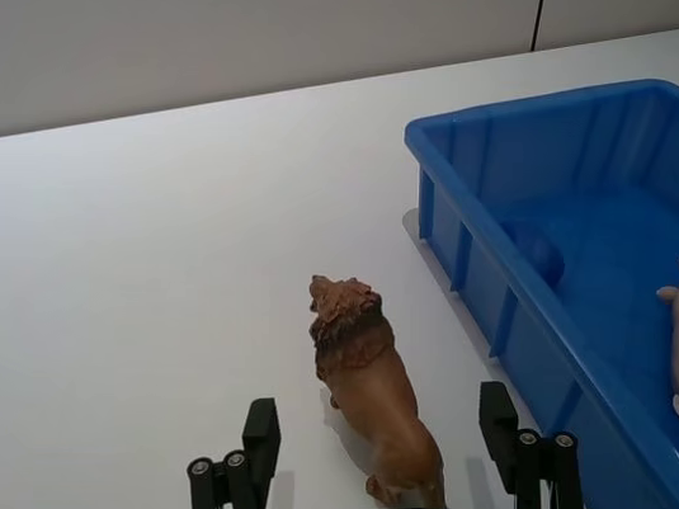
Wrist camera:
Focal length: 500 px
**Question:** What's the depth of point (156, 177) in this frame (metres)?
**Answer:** 0.365 metres

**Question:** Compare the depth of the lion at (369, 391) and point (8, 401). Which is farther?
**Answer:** Point (8, 401)

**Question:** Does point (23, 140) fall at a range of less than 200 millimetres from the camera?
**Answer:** No

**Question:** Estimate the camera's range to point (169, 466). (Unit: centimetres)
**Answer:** 21.5 centimetres

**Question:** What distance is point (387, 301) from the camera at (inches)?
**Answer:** 11.0 inches

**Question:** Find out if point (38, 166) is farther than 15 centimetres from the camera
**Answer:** Yes

